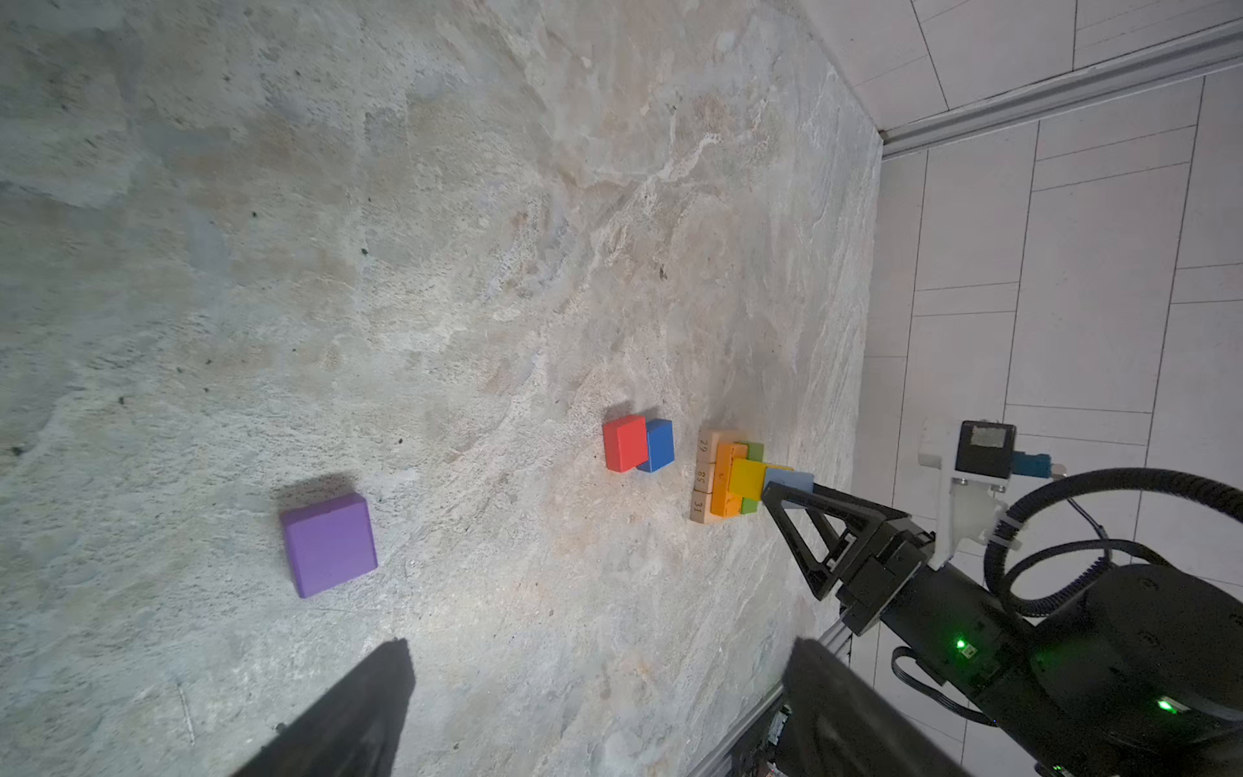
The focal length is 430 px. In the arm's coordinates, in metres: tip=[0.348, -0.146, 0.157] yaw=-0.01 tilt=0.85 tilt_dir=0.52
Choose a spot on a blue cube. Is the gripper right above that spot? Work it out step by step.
Blue cube: at (658, 427)
Spot straight below the gripper: (368, 514)
Gap right in the picture ≈ 0.191 m
Gap up in the picture ≈ 0.023 m
Picture right, in the arm's axes = (cos(yaw), sin(yaw)) = (cos(-0.01), sin(-0.01)) = (1.000, -0.010)
Picture up, in the arm's axes = (-sin(yaw), cos(yaw)) = (0.010, 1.000)
Move = gap right · picture right + gap up · picture up = 0.191 · (1.000, -0.010) + 0.023 · (0.010, 1.000) = (0.191, 0.021) m
Goal = tip + move = (0.348, -0.146) + (0.191, 0.021) = (0.539, -0.125) m
Length of the move = √(0.191² + 0.021²) = 0.192 m
Lined up (within 0.02 m)? 0.192 ≥ 0.02, so no
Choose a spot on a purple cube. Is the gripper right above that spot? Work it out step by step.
Purple cube: at (330, 543)
Spot straight below the gripper: (368, 514)
Gap right in the picture ≈ -0.019 m
Gap up in the picture ≈ -0.003 m
Picture right, in the arm's axes = (cos(yaw), sin(yaw)) = (cos(-0.01), sin(-0.01)) = (1.000, -0.010)
Picture up, in the arm's axes = (-sin(yaw), cos(yaw)) = (0.010, 1.000)
Move = gap right · picture right + gap up · picture up = -0.019 · (1.000, -0.010) + (-0.003) · (0.010, 1.000) = (-0.019, -0.003) m
Goal = tip + move = (0.348, -0.146) + (-0.019, -0.003) = (0.329, -0.149) m
Length of the move = √((-0.019)² + (-0.003)²) = 0.019 m
Lined up (within 0.02 m)? 0.019 < 0.02, so yes
